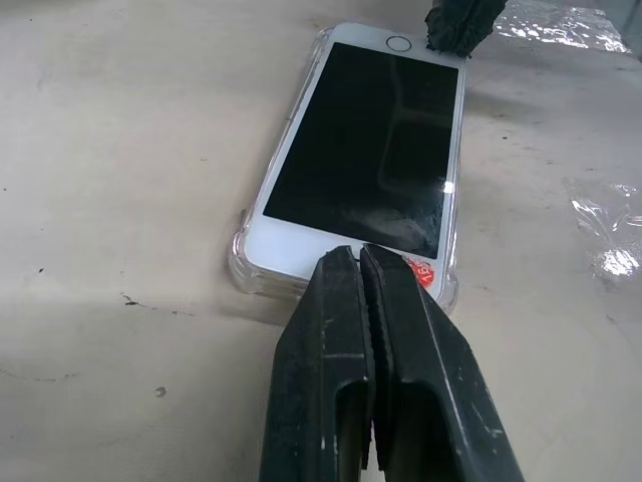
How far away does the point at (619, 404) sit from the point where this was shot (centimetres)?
9.9

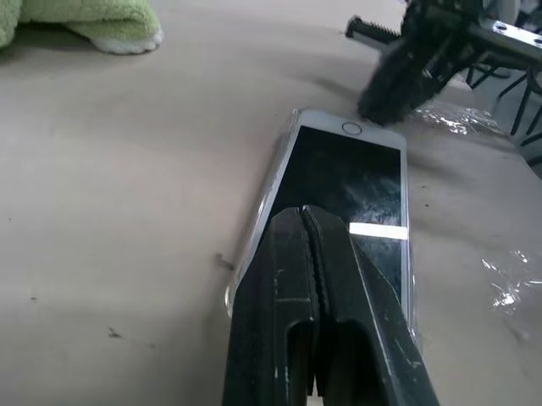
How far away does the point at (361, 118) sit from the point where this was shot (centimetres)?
20.9

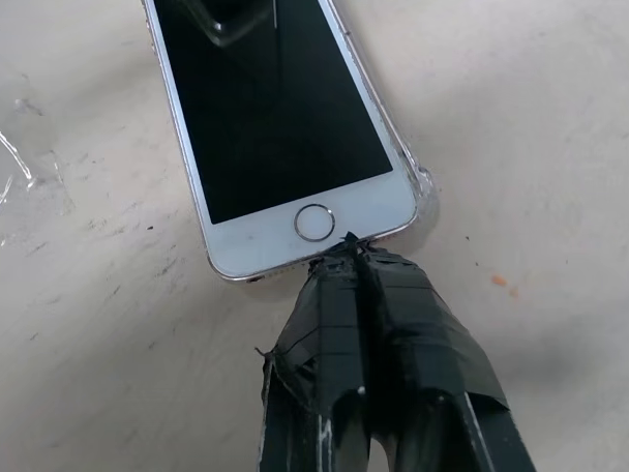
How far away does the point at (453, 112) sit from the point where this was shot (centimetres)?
13.4

